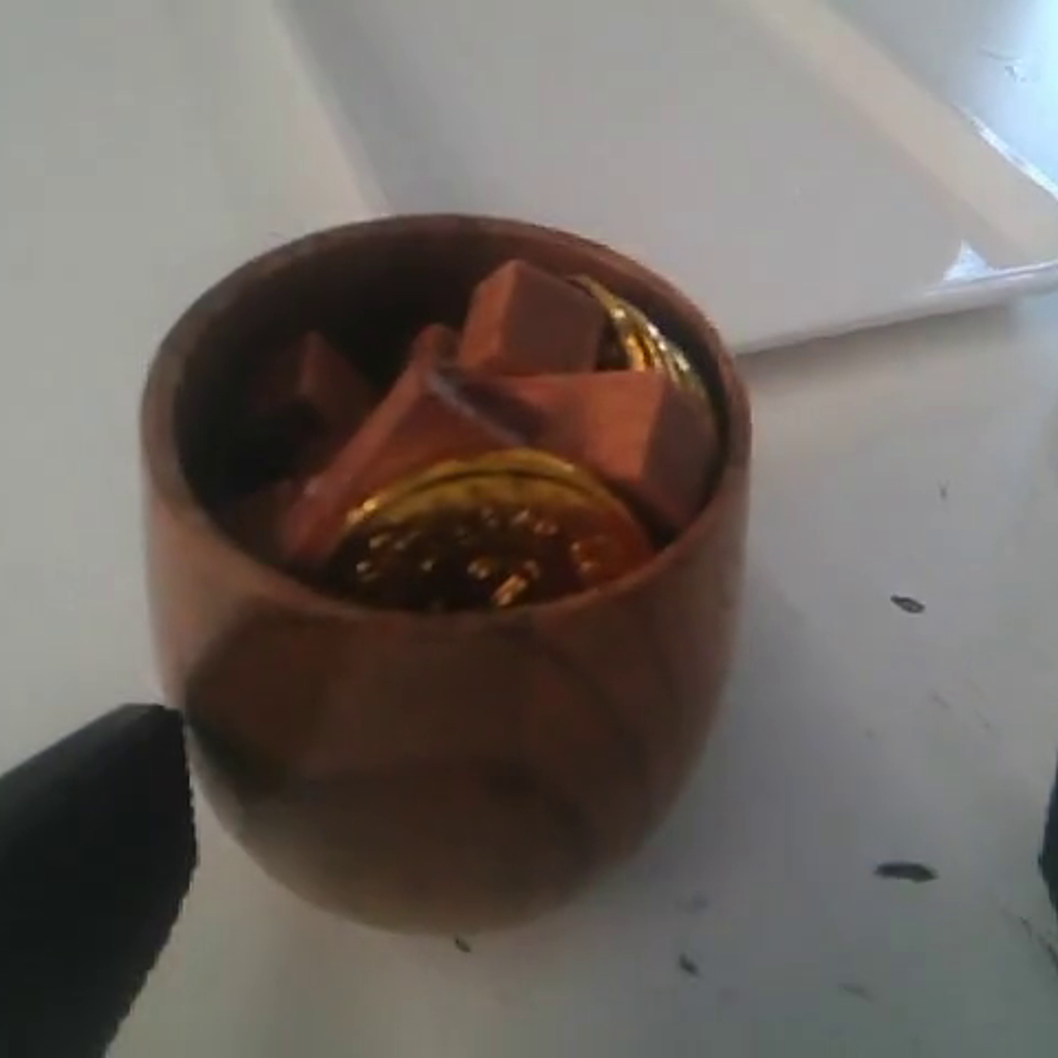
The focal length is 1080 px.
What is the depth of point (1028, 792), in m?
0.180
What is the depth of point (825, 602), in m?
0.204
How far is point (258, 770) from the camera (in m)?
0.116
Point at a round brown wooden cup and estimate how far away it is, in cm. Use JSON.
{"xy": [424, 770], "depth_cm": 11.0}
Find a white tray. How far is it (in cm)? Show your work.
Location: (737, 142)
Edges: (360, 175), (1039, 175)
Apparent size = 1039 − 360 = 679 px
Actual size ≈ 19.0 cm
Distance = focal length × actual size / apparent size = 1080 × 19.0 / 679 = 30.2 cm
